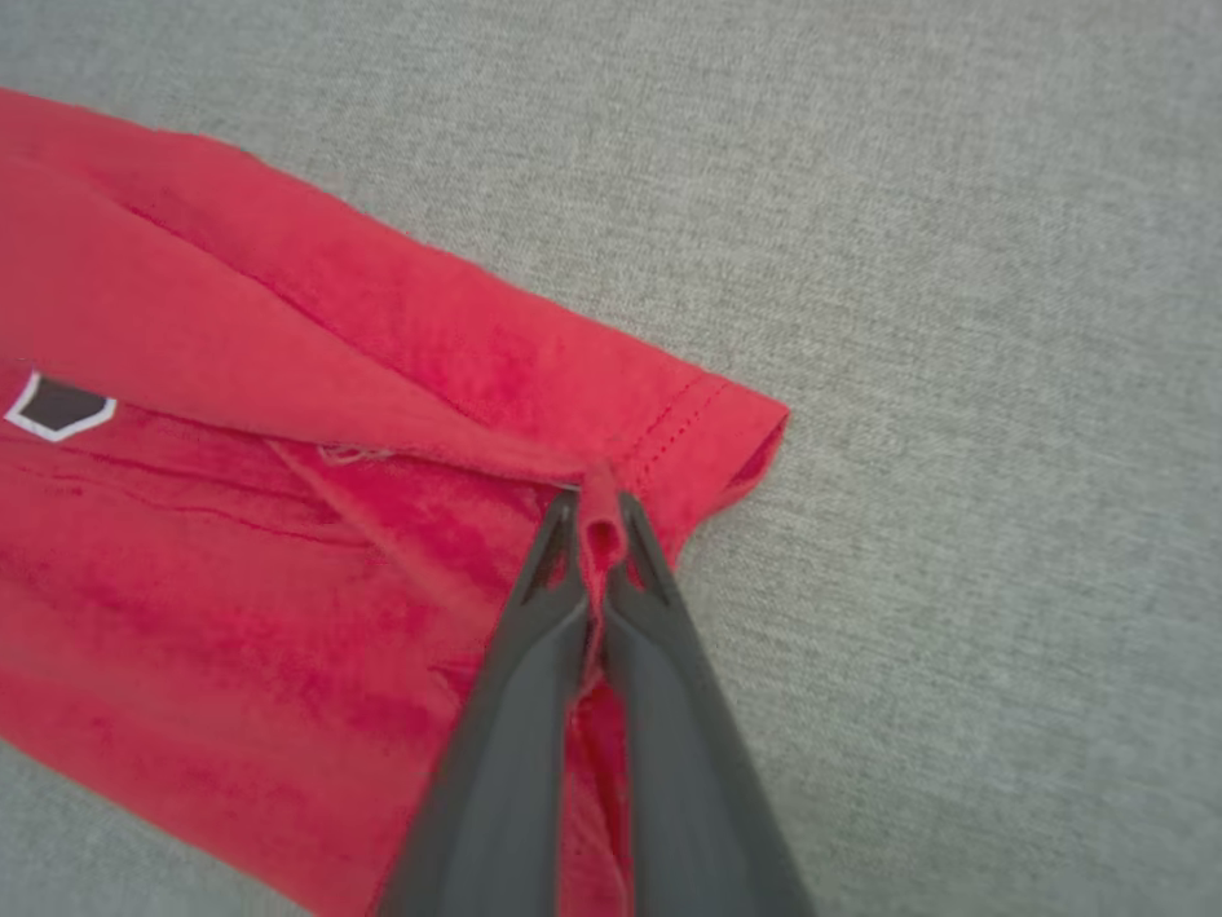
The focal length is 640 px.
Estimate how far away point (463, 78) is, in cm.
15.8
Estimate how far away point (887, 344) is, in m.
0.129
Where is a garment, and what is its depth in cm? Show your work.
Location: (172, 433)
Opposite edges: (22, 750), (289, 178)
Span in the image = √((289 - 22)² + (750 - 178)²) = 631 px
Physical span ≈ 14.4 cm
Distance = focal length · physical span / span in the image = 640 · 14.4 / 631 = 14.6 cm
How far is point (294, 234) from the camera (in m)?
0.142
